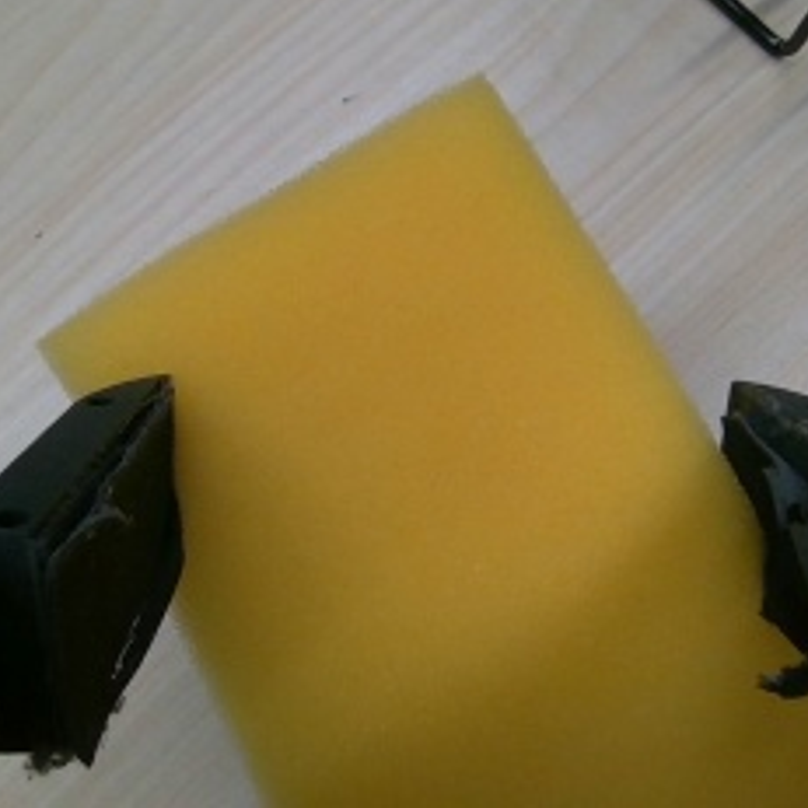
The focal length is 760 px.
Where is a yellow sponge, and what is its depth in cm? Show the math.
Position in the image: (470, 592)
Opposite edges: (236, 727), (704, 434)
Apparent size = √((704 − 236)² + (727 − 434)²) = 552 px
True size ≈ 6.8 cm
Depth = focal length × true size / apparent size = 760 × 6.8 / 552 = 9.4 cm
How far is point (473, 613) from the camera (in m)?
0.089
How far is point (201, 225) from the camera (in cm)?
20.4
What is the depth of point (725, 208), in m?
0.200
